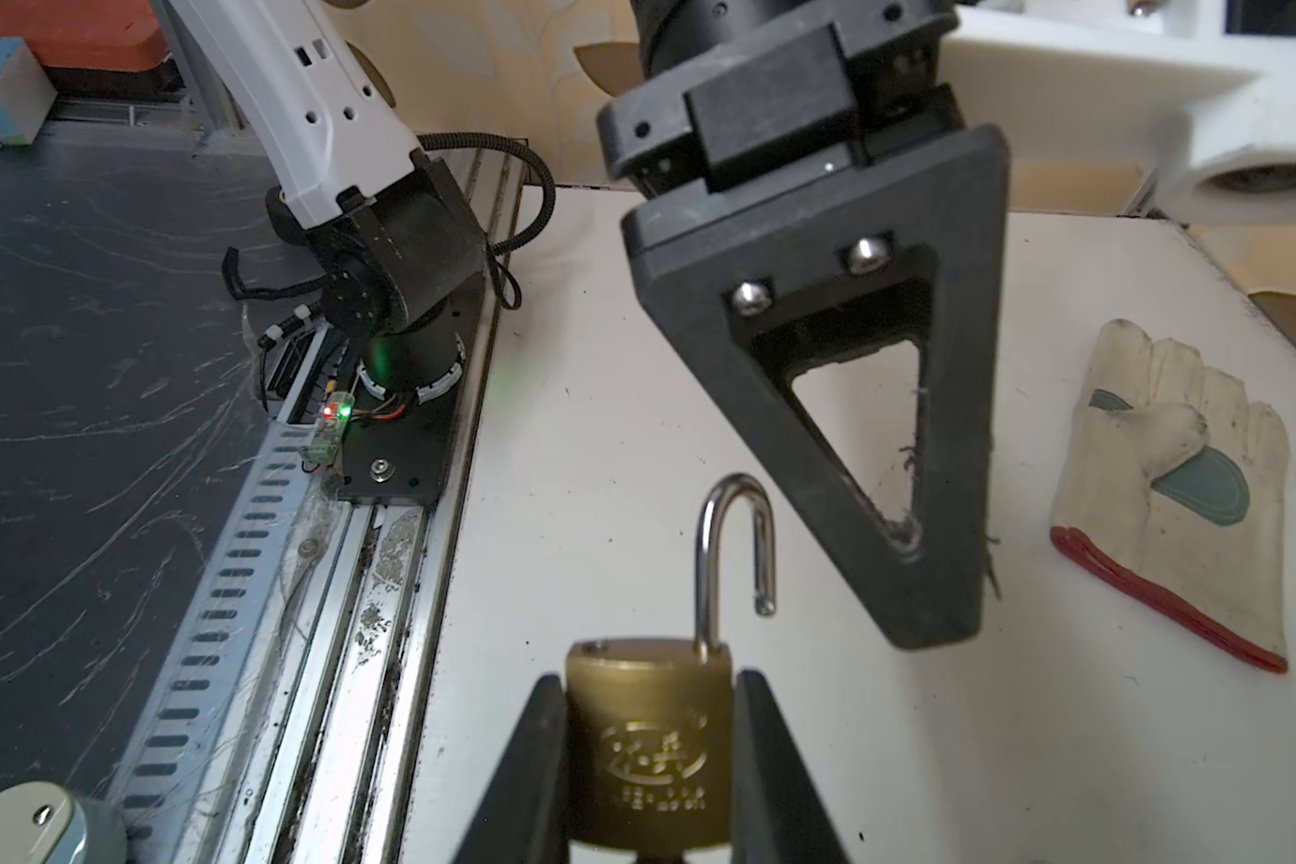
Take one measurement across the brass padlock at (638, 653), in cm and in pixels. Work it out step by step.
Actual span ≈ 2.3 cm
Opposite edges: (579, 642), (731, 672)
Span in the image = √((731 - 579)² + (672 - 642)²) = 155 px
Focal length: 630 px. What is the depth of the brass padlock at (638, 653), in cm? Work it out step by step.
Distance from the camera = focal length × actual span / span in the image = 630 × 2.3 / 155 = 9.3 cm
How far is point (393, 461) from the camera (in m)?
0.395
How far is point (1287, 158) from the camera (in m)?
0.112
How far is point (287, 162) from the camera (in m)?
0.313
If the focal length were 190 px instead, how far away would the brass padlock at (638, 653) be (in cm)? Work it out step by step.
Distance from the camera = focal length × actual span / span in the image = 190 × 2.3 / 155 = 2.8 cm
